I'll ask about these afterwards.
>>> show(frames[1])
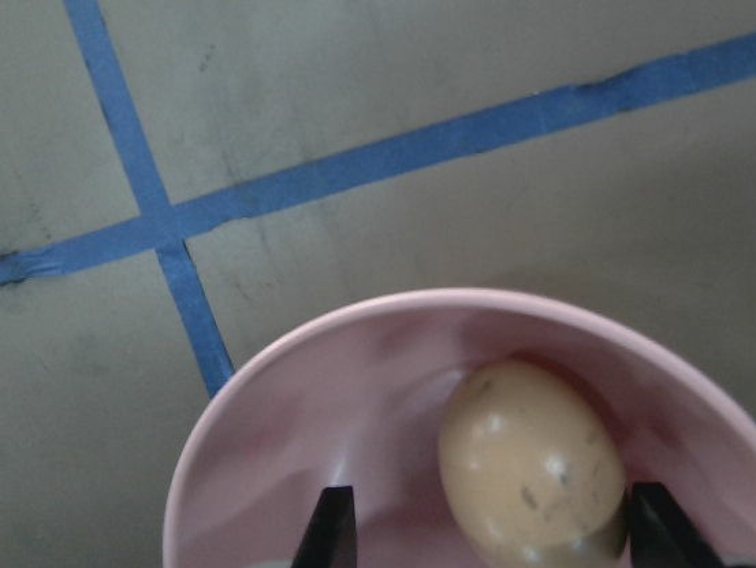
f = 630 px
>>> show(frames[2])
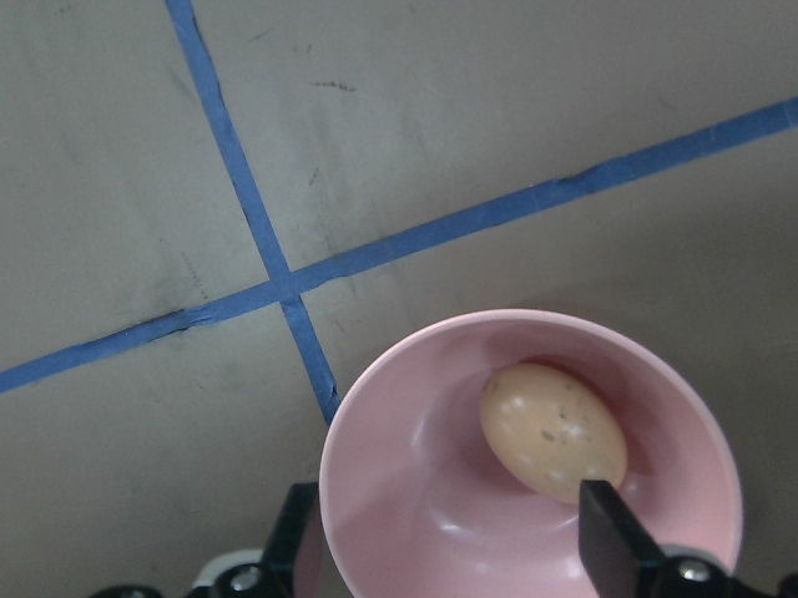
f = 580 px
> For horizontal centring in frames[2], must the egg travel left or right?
left
